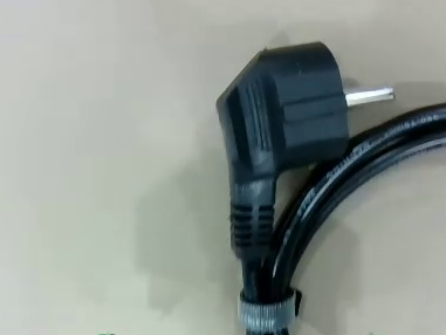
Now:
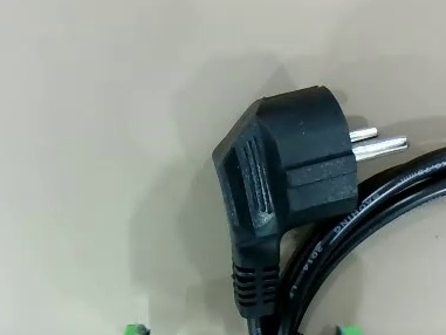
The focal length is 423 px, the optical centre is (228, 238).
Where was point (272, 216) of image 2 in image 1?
[269, 154]
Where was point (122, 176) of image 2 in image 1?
[129, 127]
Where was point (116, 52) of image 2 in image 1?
[132, 14]
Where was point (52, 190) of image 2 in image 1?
[61, 140]
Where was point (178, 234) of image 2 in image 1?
[179, 184]
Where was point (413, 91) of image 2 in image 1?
[401, 57]
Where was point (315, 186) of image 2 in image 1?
[310, 123]
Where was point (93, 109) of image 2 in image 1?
[106, 65]
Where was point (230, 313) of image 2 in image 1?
[225, 264]
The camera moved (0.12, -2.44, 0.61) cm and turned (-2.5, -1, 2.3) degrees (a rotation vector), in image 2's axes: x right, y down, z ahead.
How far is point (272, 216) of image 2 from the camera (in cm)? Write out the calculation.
In image 1: (269, 154)
Lens distortion: small
Without the rotation = (269, 154) rotated by (2.5, 1, -2.3) degrees = (273, 133)
Shift in y = 133 - 216 = -83 px
Pixels from centre = 133 - 238 = -105 px
Depth = (focal length * move down - pixels from centre * move ahead) / shift = (423 * (-2.44) - (-105) * 0.61) / (-83) = (-1032.12 - (-64.05)) / (-83) = -968.07 / (-83) = 11.7 cm
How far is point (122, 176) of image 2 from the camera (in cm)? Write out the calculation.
In image 1: (129, 127)
Lens distortion: too large to triangulate
Estimated depth ~ 14.2 cm
